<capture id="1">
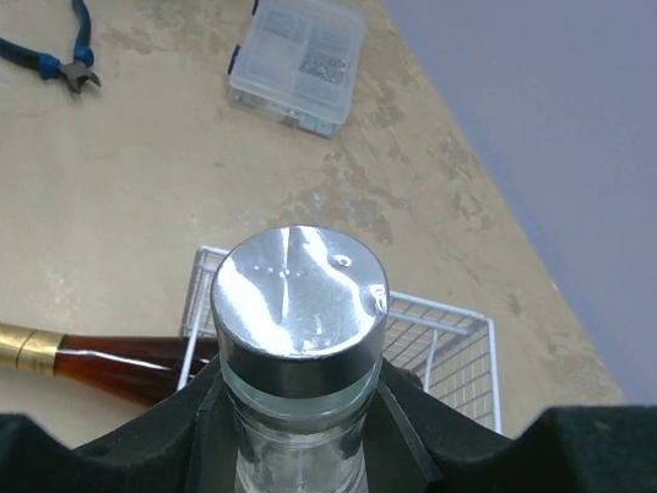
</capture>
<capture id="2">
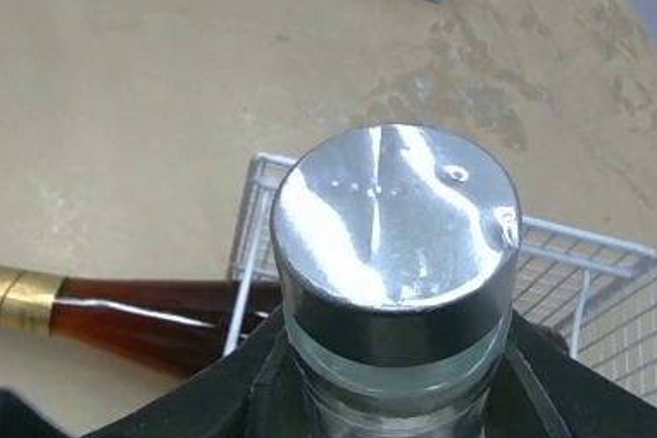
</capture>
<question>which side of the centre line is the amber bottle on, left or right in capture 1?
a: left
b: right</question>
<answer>a: left</answer>
